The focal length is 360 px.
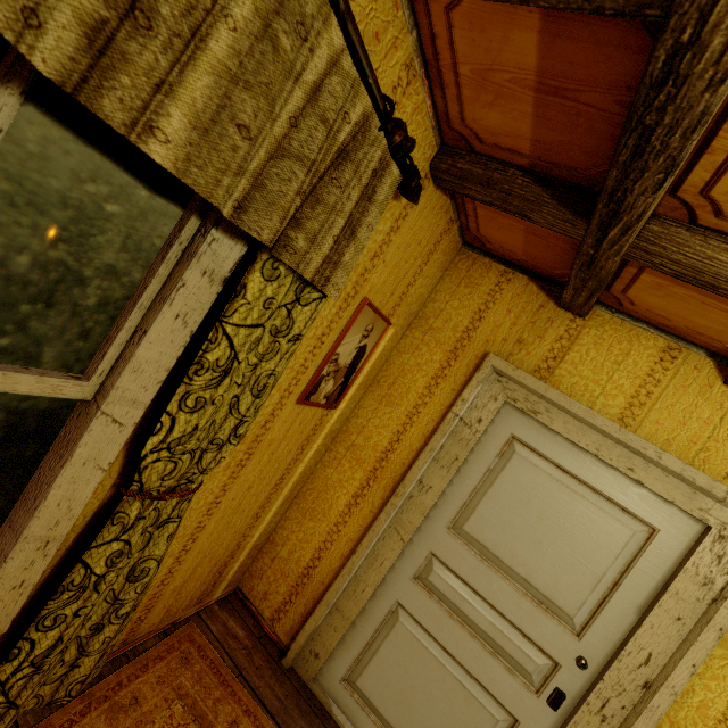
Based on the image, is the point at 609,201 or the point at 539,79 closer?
the point at 539,79

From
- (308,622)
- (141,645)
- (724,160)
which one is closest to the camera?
(724,160)

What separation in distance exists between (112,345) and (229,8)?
0.83m

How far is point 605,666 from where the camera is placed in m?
1.81

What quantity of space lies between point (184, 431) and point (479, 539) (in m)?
1.77

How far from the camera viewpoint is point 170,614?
203cm

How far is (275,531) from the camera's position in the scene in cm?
255

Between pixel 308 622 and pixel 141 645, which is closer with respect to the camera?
pixel 141 645

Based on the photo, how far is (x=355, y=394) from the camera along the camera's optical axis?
2.40 meters

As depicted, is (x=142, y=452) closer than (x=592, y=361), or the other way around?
(x=142, y=452)

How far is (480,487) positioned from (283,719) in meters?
1.69

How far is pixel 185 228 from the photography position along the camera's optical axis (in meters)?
1.00

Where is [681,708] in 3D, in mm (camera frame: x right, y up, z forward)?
(1447, -1567, 1657)

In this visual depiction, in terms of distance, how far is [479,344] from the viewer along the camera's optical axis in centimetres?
229

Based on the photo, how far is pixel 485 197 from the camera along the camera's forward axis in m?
1.60

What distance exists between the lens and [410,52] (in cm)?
121

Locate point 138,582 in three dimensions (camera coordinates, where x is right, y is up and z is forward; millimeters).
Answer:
(-870, -844, 1402)

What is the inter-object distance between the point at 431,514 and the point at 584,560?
821mm

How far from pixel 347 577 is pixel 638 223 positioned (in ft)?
7.57

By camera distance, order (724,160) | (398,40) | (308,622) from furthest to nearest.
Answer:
(308,622), (398,40), (724,160)

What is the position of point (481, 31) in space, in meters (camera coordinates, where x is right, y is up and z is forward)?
(0.34, 0.96, 1.05)

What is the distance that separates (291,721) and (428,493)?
1.46 meters

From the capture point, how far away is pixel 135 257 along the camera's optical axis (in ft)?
3.20
